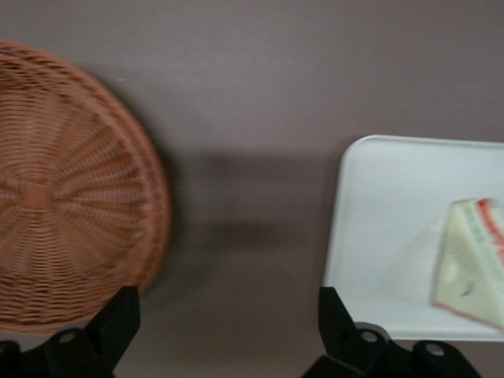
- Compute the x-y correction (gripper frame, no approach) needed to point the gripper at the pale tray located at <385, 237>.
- 175 mm to the right; 37 mm down
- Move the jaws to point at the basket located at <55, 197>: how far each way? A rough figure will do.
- 202 mm to the left; 20 mm up
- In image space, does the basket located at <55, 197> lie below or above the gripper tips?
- above
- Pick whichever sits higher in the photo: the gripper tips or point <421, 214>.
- point <421, 214>
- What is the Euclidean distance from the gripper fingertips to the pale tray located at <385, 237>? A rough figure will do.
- 274 mm
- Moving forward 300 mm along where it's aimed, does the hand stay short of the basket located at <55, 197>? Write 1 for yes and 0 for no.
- 0
